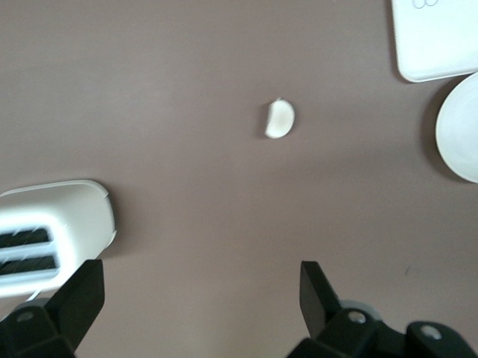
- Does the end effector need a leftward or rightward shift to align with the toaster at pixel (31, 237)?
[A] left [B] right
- A
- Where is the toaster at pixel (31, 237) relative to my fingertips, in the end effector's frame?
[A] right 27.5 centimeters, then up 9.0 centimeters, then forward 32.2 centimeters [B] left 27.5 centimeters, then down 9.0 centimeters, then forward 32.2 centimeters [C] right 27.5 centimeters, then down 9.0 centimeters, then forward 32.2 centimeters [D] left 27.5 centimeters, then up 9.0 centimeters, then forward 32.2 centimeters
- B
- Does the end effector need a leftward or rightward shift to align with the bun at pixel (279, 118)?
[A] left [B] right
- B
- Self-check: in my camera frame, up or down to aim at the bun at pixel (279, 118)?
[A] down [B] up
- B
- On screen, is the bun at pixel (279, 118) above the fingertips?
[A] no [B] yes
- B
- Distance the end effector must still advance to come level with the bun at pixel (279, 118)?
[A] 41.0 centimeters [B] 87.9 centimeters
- A
